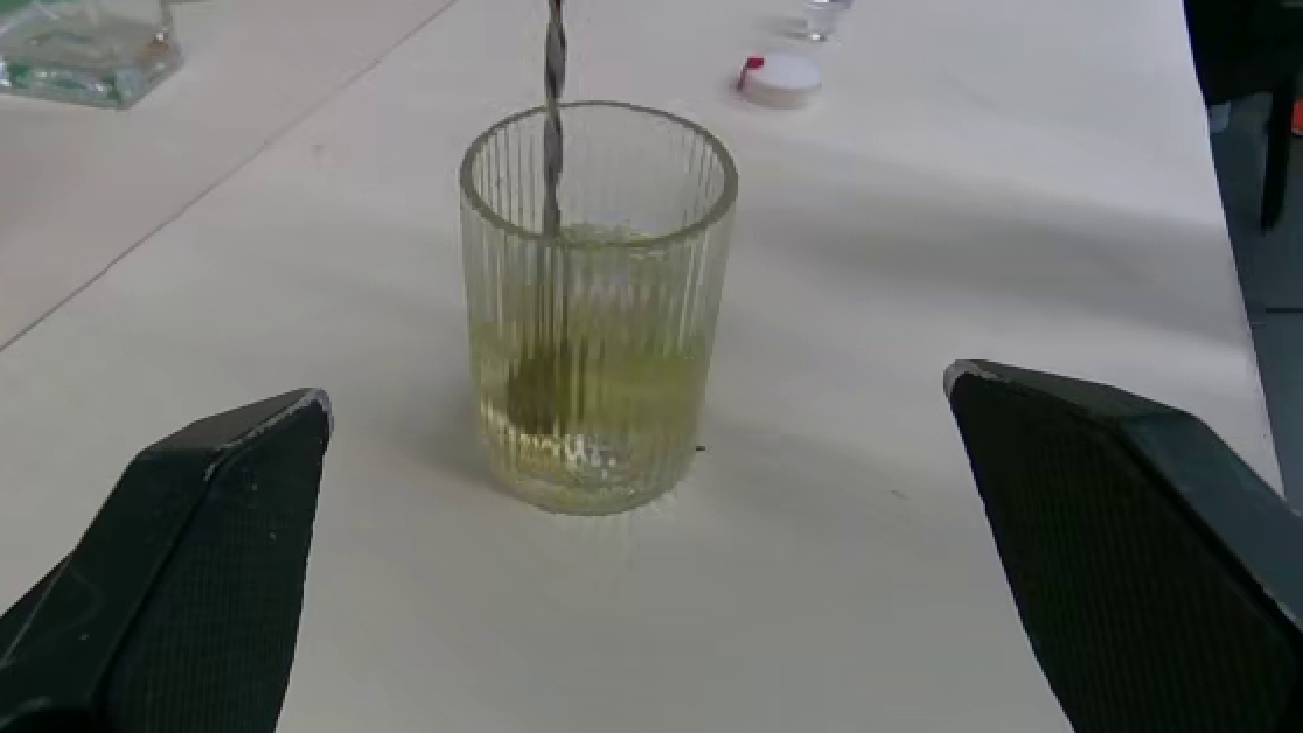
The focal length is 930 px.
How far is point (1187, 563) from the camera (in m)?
0.064
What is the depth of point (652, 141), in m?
0.247
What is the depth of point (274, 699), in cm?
8.0
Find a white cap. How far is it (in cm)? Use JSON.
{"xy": [776, 78], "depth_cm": 44.2}
